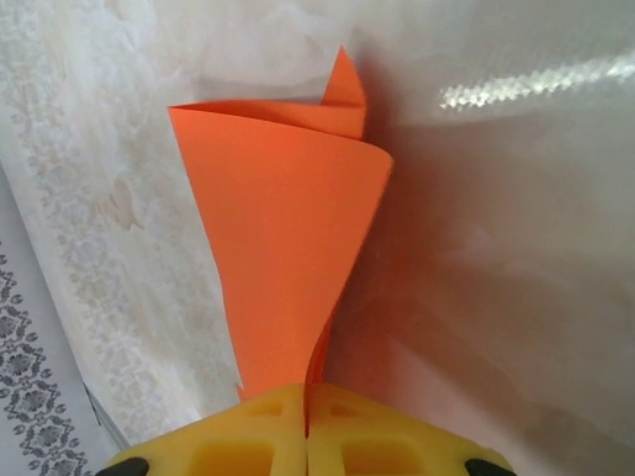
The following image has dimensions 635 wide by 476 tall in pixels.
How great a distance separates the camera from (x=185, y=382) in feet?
0.836

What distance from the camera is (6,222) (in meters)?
0.618

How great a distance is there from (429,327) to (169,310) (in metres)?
0.166

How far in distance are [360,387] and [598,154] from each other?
0.269 feet

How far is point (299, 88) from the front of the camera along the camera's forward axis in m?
0.101

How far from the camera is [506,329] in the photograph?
0.267 feet

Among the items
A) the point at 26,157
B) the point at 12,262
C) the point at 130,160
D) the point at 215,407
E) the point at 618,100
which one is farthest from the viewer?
the point at 12,262

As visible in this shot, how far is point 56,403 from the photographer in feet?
2.200

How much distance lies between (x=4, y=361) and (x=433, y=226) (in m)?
0.716

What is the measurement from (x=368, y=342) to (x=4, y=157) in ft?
1.961

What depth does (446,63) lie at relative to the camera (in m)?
0.073

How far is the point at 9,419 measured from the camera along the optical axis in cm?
64.0

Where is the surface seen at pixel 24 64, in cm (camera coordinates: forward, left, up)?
(30.7, 19.2, 11.3)

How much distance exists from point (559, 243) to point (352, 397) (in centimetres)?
4.1

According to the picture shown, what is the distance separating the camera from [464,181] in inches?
3.06

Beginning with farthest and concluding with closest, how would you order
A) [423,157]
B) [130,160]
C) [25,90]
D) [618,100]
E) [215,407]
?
[25,90]
[215,407]
[130,160]
[423,157]
[618,100]

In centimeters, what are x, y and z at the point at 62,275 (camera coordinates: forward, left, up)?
(49.1, 26.2, -3.9)

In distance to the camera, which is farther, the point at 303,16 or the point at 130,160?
the point at 130,160

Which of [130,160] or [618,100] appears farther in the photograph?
[130,160]

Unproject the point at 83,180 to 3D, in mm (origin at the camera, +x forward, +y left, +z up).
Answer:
(283, 139, 34)

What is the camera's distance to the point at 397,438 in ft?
0.231

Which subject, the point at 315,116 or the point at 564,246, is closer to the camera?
the point at 564,246

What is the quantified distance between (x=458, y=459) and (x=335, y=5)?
7.5cm
